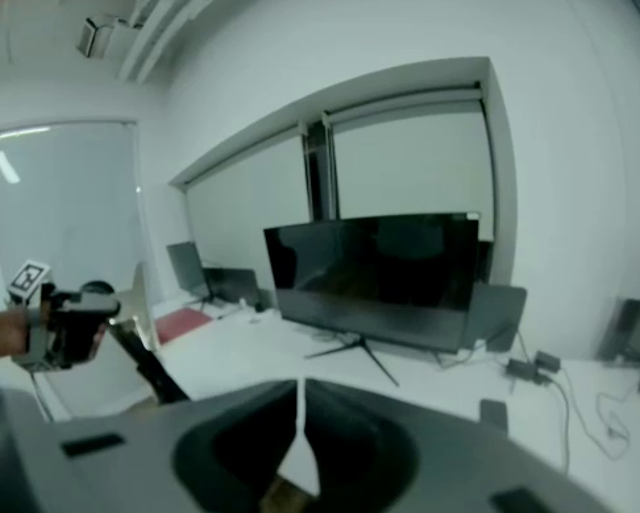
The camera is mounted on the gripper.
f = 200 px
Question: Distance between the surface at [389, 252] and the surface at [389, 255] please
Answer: 0.6 centimeters.

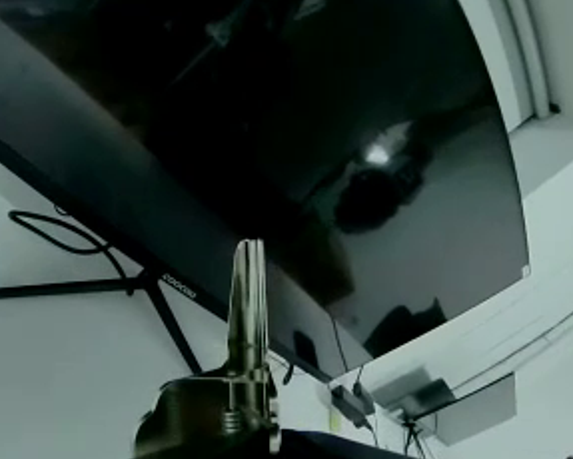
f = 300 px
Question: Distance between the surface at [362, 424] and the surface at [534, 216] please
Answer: 70.8 centimeters.

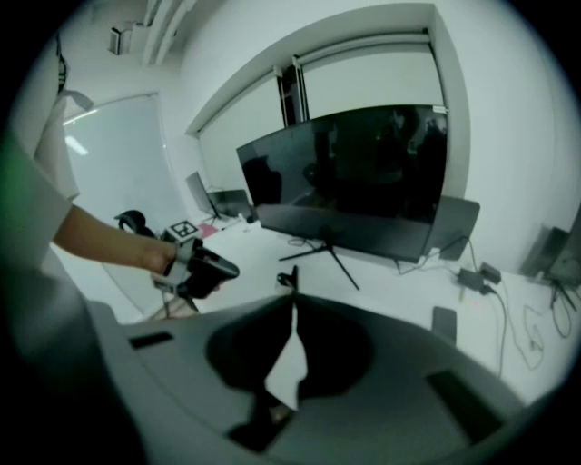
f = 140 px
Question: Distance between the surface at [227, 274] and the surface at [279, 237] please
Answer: 46.1 centimeters.

